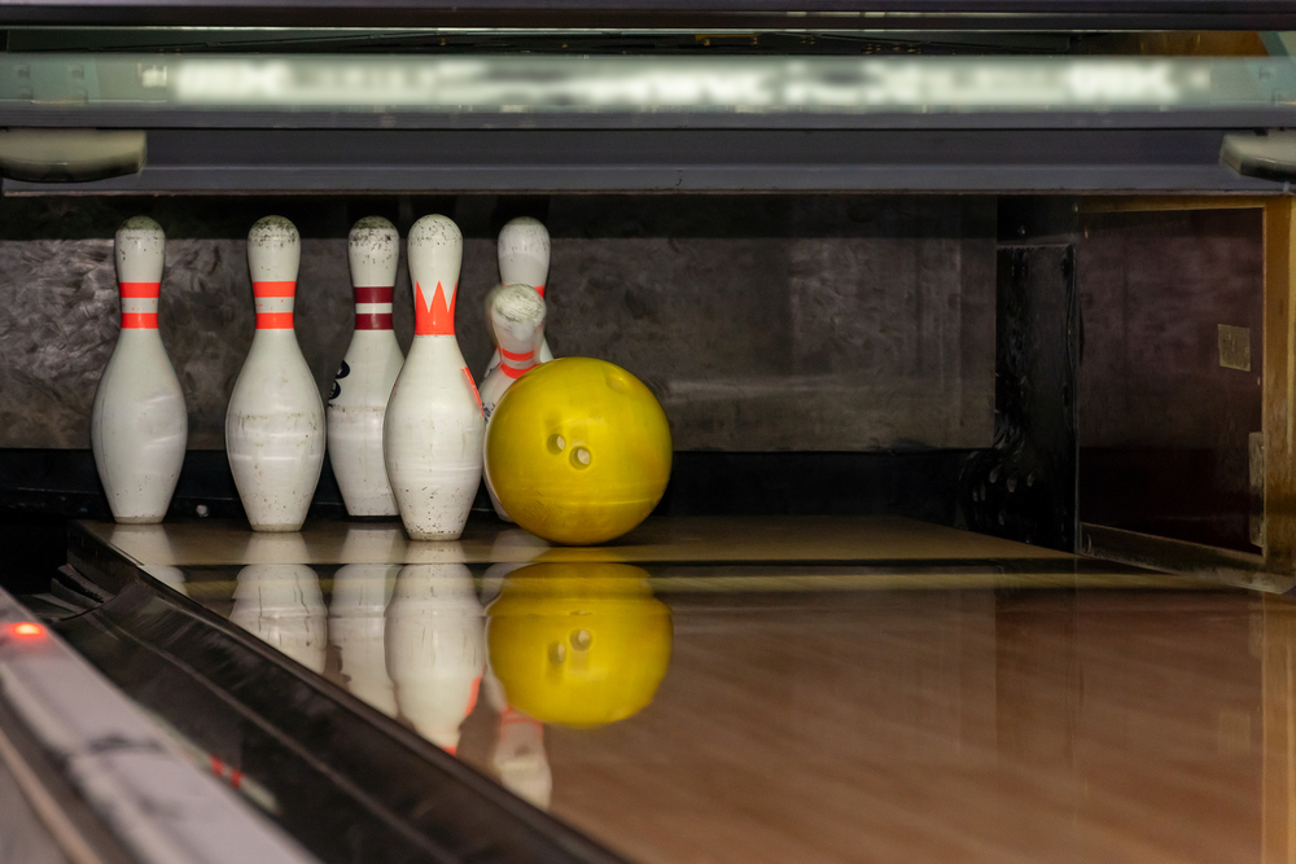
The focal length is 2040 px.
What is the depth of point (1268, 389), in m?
2.392
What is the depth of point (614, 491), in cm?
231.1
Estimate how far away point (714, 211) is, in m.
2.869
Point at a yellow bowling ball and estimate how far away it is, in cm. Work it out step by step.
Position in the image: (578, 451)
Endpoints: (546, 363), (611, 539)
Apparent span = √((611 - 546)² + (539 - 363)²) = 188 px
Real span ≈ 21.3 cm
Depth = focal length · real span / apparent span = 2040 · 21.3 / 188 = 231.1 cm
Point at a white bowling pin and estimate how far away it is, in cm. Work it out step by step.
Position in the image: (434, 398)
Endpoints: (434, 216), (434, 538)
Apparent span = 538 - 216 = 322 px
Real span ≈ 38.6 cm
Depth = focal length · real span / apparent span = 2040 · 38.6 / 322 = 244.5 cm
